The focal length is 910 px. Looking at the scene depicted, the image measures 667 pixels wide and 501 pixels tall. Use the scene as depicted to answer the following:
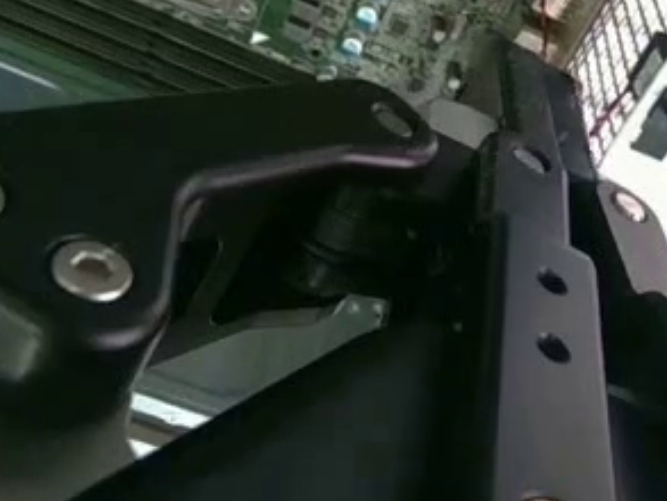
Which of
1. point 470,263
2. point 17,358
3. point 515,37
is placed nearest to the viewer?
point 17,358

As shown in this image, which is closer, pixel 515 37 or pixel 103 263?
pixel 103 263

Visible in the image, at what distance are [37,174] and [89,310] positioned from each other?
0.017 meters

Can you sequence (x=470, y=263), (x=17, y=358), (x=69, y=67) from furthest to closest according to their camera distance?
(x=69, y=67) > (x=470, y=263) > (x=17, y=358)

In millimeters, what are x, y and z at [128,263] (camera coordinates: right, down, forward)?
(-17, 1, 80)

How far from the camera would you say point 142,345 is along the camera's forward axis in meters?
0.076

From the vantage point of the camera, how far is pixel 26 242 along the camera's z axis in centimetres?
7.8

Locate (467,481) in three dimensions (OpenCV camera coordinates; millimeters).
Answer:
(10, 17, 69)

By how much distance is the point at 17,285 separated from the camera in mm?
73

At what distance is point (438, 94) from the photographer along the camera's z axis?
372mm

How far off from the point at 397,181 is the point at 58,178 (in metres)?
0.042

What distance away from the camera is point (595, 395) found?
8.2 centimetres

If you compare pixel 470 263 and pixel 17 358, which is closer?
pixel 17 358

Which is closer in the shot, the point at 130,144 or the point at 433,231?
the point at 130,144

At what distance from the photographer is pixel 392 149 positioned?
11.0 cm

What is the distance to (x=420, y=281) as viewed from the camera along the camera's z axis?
117mm

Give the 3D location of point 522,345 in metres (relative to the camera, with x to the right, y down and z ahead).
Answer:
(0.018, 0.009, 0.084)

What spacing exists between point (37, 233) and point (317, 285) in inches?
1.65

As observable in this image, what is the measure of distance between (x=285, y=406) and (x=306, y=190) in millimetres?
33

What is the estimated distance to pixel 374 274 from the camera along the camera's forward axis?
0.116 m

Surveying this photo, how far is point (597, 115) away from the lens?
26.4 cm
